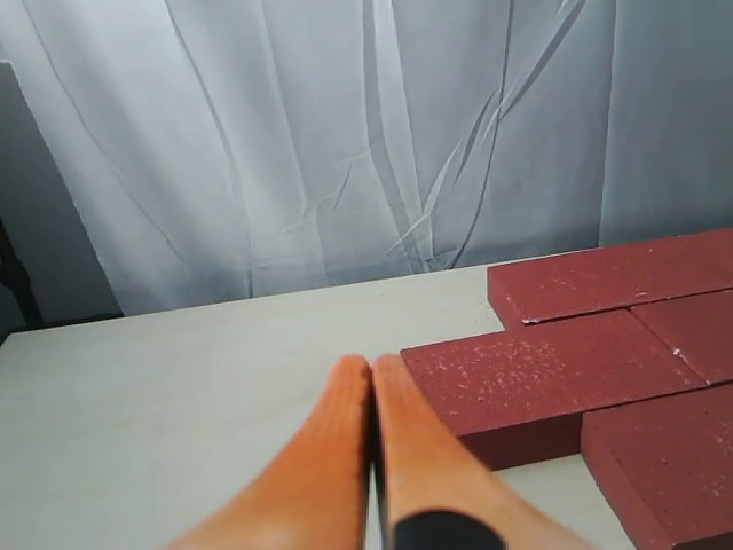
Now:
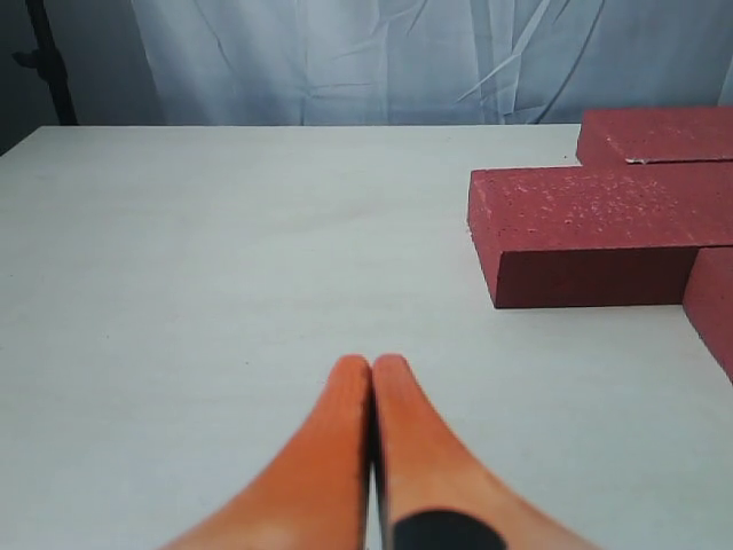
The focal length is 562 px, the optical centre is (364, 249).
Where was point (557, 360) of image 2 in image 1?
hidden
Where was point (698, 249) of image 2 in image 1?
[581, 413]
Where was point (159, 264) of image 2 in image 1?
[141, 484]
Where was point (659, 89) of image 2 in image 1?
[549, 225]
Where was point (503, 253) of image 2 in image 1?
hidden
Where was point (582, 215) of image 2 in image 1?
[491, 390]
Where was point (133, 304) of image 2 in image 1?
[123, 533]
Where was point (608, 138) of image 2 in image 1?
[508, 296]
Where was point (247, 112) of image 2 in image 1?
[201, 290]
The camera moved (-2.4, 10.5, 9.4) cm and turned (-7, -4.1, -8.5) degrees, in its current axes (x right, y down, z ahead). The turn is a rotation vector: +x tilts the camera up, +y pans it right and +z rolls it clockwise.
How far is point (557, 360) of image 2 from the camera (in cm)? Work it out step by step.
Match in image 1: hidden, so can't triangulate
Depth: about 35.6 cm
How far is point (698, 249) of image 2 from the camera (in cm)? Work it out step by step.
Match in image 1: (581, 413)
Lens distortion: small
With the camera's turn undone = (581, 413) rotated by (7, 4.1, 8.5) degrees = (599, 377)
Parallax in y = 377 - 249 = 128 px
Pixels from centre = 377 - 249 = 128 px
Depth = (focal length * move down - pixels from centre * move ahead) / parallax = (562 * 10.5 - 128 * 9.4) / 128 = (5901 - 1203.2) / 128 = 4697.8 / 128 = 36.7 cm
